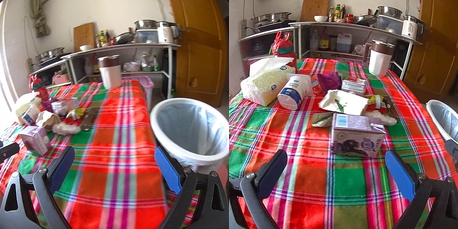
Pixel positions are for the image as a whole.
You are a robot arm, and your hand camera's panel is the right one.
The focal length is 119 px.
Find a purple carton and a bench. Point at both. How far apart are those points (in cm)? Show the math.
Purple carton: at (356, 137), depth ≈ 15.0 cm
Bench: at (299, 137), depth ≈ 19.4 cm
Gap across the image ≈ 9.0 cm
Depth gap = 19.4 - 15.0 = 4.4 cm
Straight-line distance = sqrt(gap across the image^2 + depth gap^2) = sqrt(9.0^2 + 4.4^2) = 10.0 cm
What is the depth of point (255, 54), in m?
0.959
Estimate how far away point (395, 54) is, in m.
1.141
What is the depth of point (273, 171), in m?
0.075
